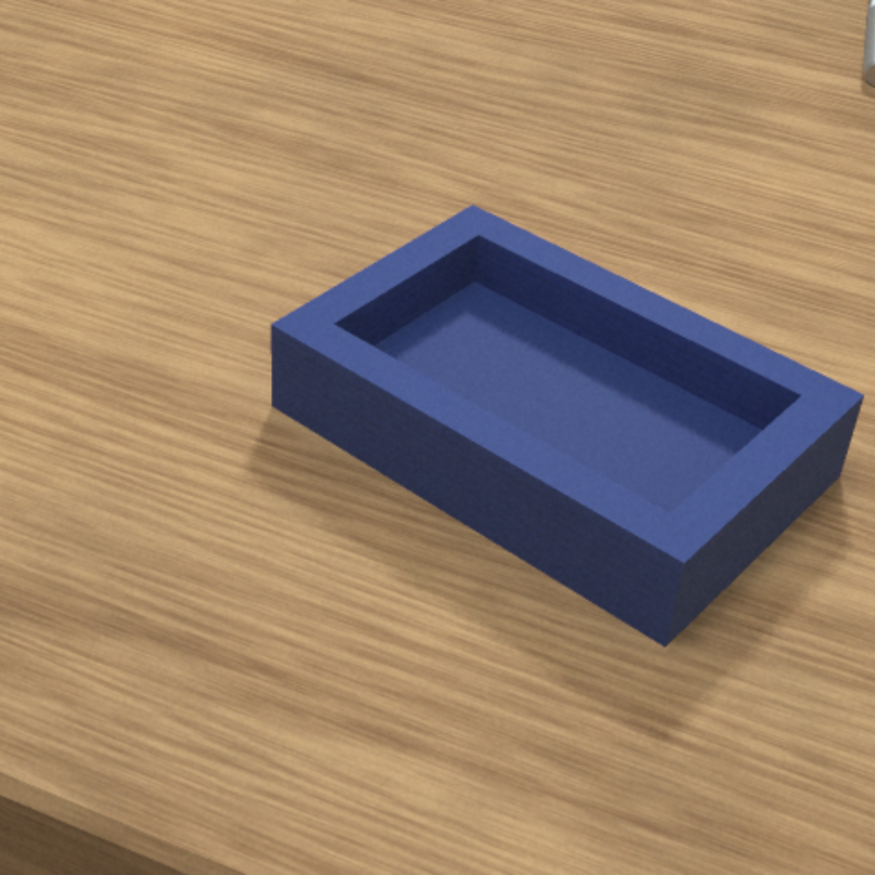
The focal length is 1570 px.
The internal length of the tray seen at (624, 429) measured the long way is 6.7 centimeters.
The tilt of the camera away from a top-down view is 50°.
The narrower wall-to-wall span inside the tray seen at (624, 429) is 3.8 centimeters.
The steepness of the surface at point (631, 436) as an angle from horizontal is 0°.
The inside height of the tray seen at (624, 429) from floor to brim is 1.0 centimeters.
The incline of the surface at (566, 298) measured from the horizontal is 90°.
